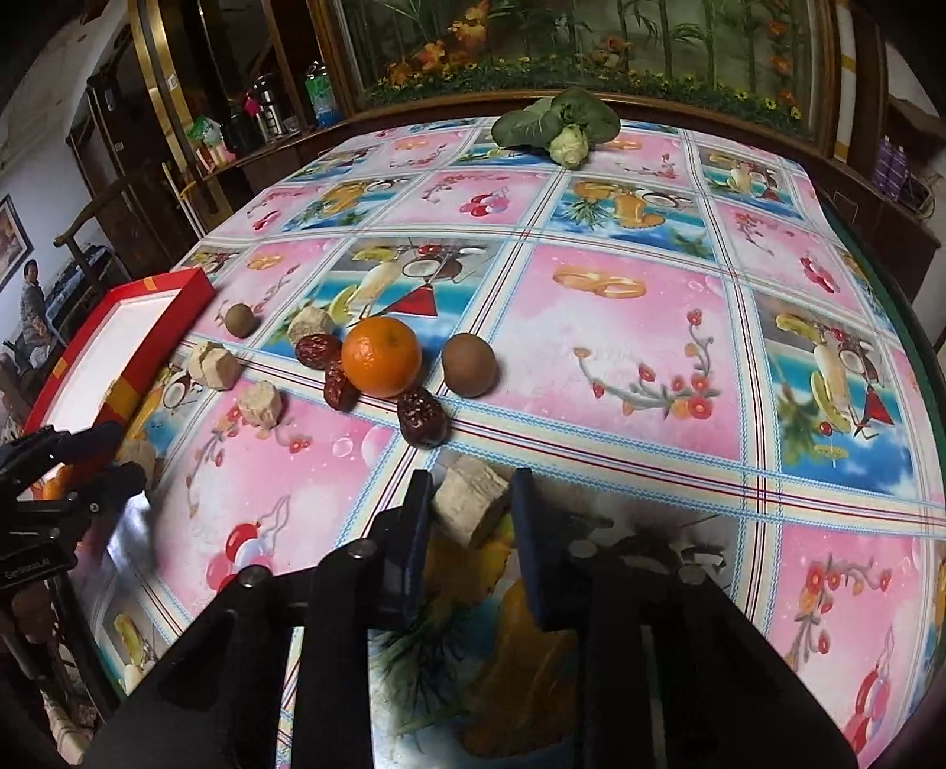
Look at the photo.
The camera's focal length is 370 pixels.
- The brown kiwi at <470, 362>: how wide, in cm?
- Close to 2.2cm.
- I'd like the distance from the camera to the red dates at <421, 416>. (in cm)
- That's 13.5cm.
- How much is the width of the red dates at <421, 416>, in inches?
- It's about 0.7in across.
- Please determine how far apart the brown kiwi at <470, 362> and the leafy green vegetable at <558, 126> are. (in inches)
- Around 12.0in.
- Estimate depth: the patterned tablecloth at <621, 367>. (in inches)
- Approximately 6.0in.
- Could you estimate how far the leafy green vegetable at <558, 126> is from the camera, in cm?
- It's roughly 28.7cm from the lens.
